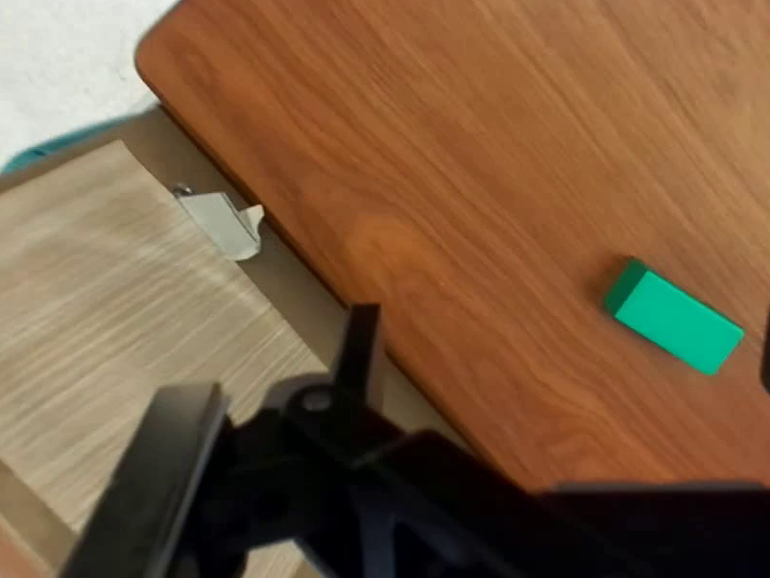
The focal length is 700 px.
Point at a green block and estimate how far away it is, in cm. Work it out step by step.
Location: (647, 302)
Opposite edges: (615, 282), (728, 356)
Apparent size = √((728 - 615)² + (356 - 282)²) = 135 px
Physical size ≈ 6.9 cm
Depth = focal length · physical size / apparent size = 700 · 6.9 / 135 = 35.8 cm
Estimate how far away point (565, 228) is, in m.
0.38
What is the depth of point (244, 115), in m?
0.38
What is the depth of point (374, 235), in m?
0.39
